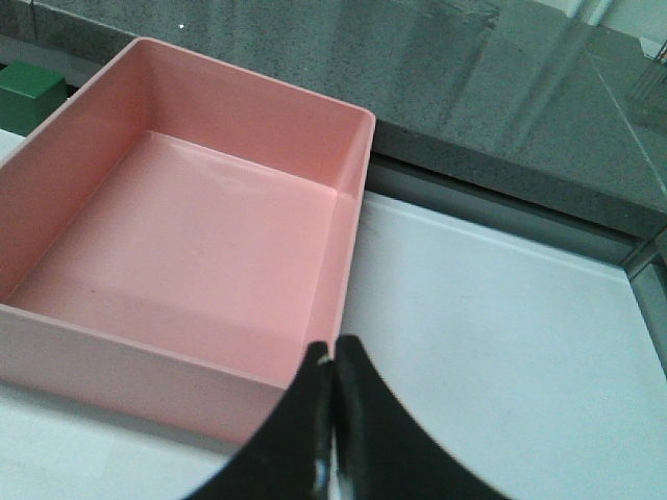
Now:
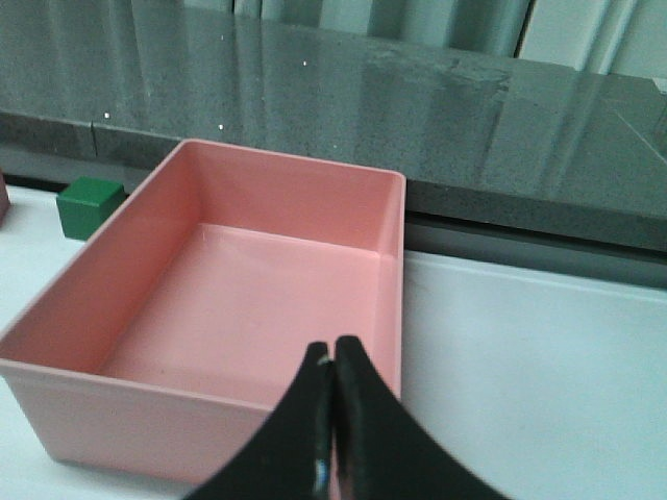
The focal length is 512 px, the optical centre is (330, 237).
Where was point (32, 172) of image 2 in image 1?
out of view
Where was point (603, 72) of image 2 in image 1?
[593, 23]
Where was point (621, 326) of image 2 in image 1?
[555, 293]
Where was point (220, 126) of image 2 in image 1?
[181, 25]
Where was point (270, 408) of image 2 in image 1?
[200, 360]
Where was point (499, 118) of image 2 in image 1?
[482, 60]
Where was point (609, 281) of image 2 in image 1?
[553, 247]
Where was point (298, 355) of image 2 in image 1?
[239, 290]
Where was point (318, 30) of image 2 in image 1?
out of view
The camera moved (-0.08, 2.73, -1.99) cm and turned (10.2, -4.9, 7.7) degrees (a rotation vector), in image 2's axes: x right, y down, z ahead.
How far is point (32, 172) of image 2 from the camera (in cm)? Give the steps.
In image 1: out of view, so can't triangulate
Depth by eye ≈ 61.5 cm
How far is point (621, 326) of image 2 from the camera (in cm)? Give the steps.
In image 1: (555, 293)
Lens distortion: small
Without the rotation = (555, 293) rotated by (-10.2, 4.9, -7.7) degrees = (630, 356)
Parallax in y = 356 − 326 = 30 px
Pixels from centre = 356 − 237 = 119 px
Depth = (focal length × move down − pixels from centre × move ahead) ÷ parallax = (512 × 2.73 − 119 × (-1.99)) ÷ 30 = (1397.76 − (-236.81)) ÷ 30 = 1634.57 ÷ 30 = 54.5 cm
